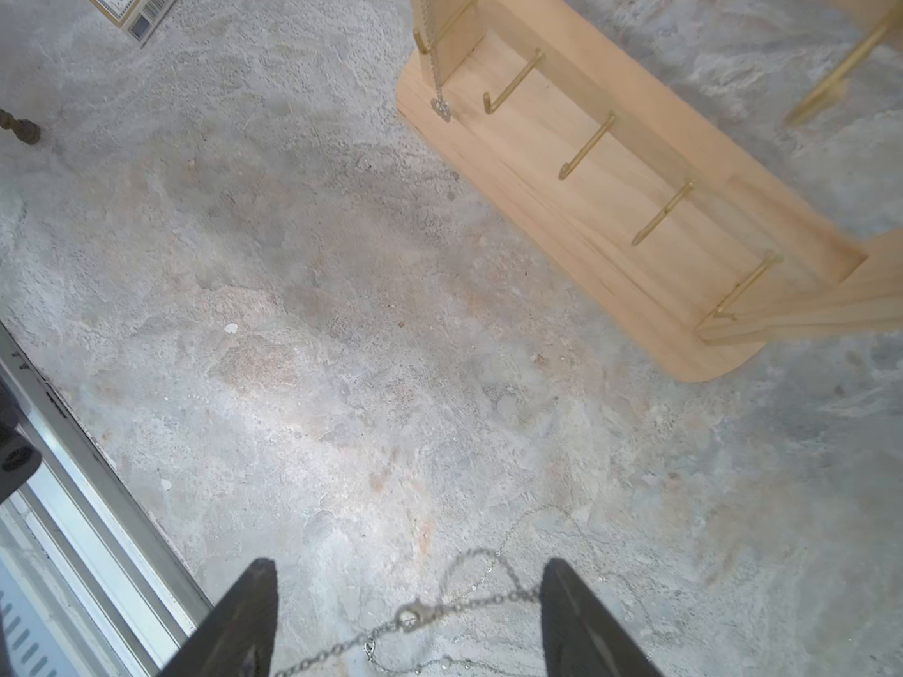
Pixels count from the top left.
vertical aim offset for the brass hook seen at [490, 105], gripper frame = up by 8.6cm
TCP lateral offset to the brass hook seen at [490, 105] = right by 4.9cm
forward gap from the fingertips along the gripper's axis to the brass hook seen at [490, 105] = 22.6cm
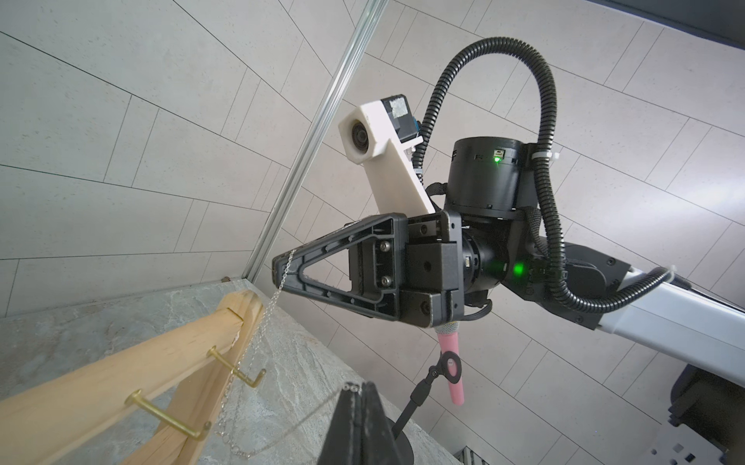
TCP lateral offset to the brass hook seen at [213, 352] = left by 7.8cm
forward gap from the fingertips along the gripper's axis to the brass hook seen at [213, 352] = 3.5cm
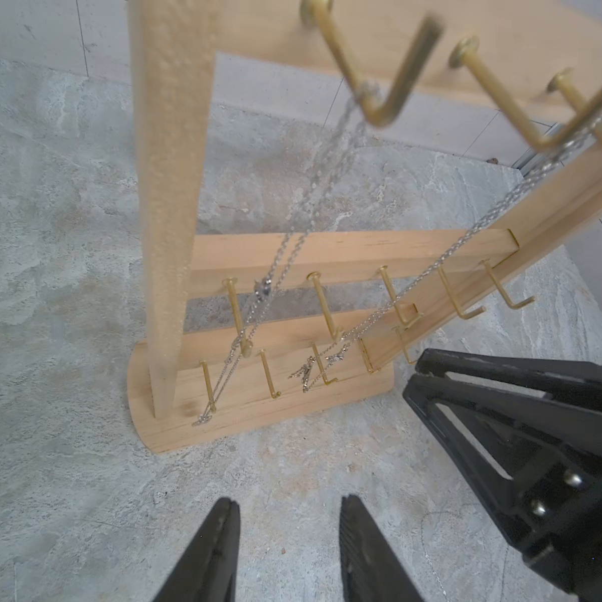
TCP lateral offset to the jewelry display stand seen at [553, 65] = right by 6.8cm
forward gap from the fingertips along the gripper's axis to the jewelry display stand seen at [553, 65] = 4.2cm
